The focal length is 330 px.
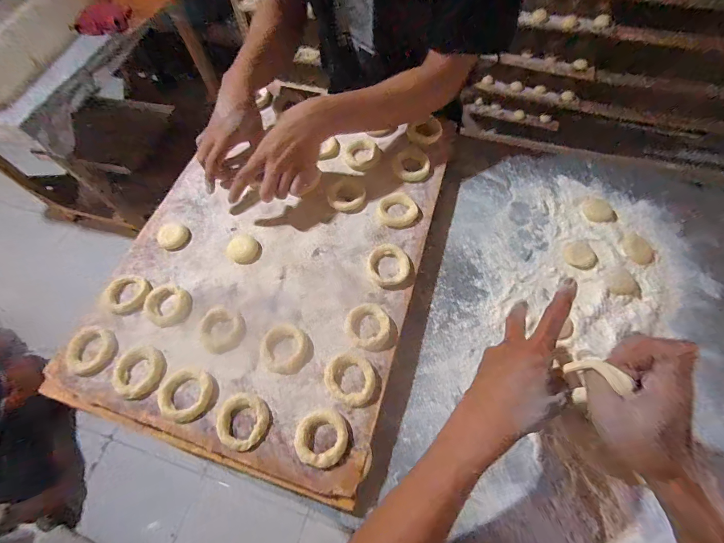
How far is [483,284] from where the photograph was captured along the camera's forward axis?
0.490 m

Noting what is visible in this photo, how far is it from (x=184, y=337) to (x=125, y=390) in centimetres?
8.5

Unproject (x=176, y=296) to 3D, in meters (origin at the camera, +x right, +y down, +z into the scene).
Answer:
(-0.256, 0.034, 0.454)

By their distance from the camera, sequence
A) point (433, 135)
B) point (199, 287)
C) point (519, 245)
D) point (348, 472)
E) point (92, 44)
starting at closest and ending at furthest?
point (348, 472) → point (199, 287) → point (519, 245) → point (433, 135) → point (92, 44)

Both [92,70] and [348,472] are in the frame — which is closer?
[348,472]

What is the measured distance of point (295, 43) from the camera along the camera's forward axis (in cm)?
61.0

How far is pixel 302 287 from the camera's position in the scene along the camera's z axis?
0.459 metres

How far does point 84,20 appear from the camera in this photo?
1099 mm

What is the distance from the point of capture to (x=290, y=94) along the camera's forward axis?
0.615 meters

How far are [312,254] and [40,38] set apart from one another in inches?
52.92

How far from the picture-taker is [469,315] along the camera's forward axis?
467 mm

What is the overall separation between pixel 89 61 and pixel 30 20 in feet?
0.514

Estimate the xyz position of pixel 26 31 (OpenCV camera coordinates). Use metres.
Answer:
(-1.048, -0.750, 1.027)

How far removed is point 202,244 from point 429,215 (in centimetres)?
34.7

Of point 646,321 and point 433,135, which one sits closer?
point 646,321

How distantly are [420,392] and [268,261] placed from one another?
0.914 feet

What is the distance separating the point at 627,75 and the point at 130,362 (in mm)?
784

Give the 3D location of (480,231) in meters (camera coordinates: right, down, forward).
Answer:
(0.191, -0.064, 0.531)

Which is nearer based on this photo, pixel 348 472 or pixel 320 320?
pixel 348 472

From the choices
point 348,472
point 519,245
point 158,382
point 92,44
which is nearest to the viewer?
point 348,472

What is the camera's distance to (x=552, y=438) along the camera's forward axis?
0.398 meters

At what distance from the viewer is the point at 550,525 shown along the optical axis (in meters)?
0.358

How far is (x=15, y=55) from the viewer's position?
100.4 centimetres
